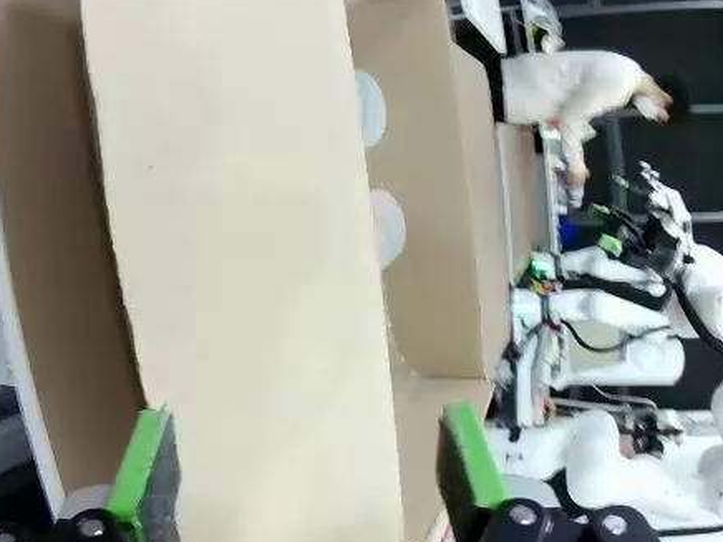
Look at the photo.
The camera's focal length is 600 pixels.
<question>What is the distance between the camera and the broad tan card panel near [236, 193]?
Options: 8.8cm | 5.7cm | 21.1cm | 13.7cm</question>
<answer>21.1cm</answer>
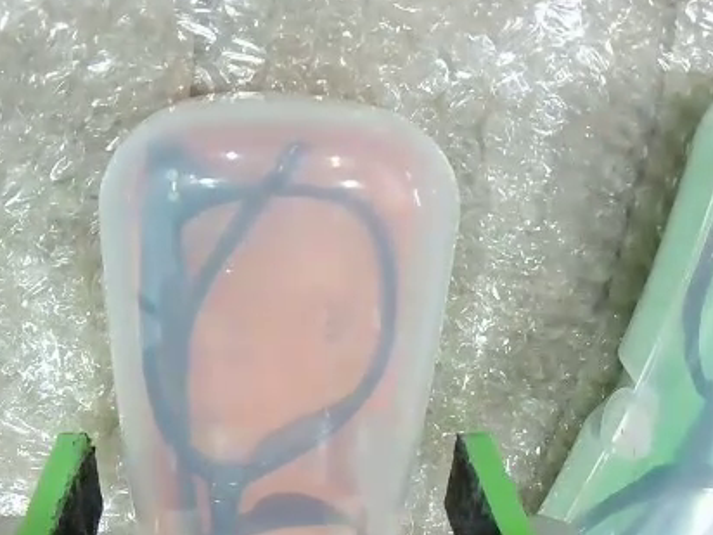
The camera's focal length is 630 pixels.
<question>What is the distance between the camera and the surface at [32, 58]?
Options: 10.6cm | 6.4cm</question>
<answer>10.6cm</answer>
